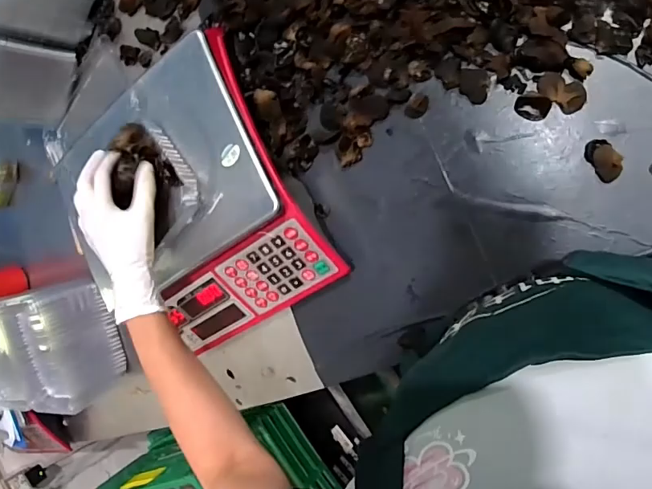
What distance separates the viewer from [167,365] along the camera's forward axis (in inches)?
17.31

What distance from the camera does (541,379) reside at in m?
0.24

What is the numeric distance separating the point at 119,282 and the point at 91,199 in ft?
0.27

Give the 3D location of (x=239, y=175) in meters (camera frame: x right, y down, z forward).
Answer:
(-0.086, -0.065, 0.476)

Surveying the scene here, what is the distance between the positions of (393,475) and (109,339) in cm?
56.1

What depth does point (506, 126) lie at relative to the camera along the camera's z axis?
46.6 centimetres

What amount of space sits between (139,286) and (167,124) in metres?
0.17

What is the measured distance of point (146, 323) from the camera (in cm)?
44.5

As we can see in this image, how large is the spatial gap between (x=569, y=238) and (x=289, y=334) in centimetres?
34.1

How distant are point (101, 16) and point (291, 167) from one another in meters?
0.42

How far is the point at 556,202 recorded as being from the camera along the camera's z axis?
0.46 metres

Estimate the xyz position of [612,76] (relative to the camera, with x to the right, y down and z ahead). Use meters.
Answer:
(0.284, -0.169, 0.416)

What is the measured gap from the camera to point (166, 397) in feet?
1.44

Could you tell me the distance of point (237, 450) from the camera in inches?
16.72

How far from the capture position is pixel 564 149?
0.45 metres

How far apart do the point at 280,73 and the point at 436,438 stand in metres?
0.43

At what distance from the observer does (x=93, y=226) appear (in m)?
0.46

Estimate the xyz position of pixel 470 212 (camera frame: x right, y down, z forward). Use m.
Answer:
(0.150, -0.033, 0.497)
